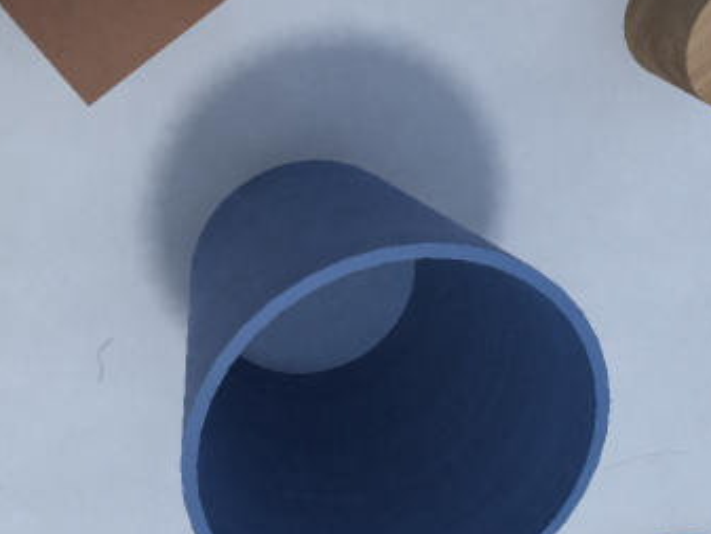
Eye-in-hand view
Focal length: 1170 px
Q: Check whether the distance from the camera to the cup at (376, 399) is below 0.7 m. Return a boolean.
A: True
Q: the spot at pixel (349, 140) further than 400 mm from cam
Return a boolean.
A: False
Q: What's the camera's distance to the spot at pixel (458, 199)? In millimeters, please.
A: 311 mm
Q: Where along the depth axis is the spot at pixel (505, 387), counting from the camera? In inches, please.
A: 10.8 in
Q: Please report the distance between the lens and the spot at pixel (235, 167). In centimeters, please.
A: 29.1 cm
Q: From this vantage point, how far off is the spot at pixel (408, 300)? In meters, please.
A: 0.314 m
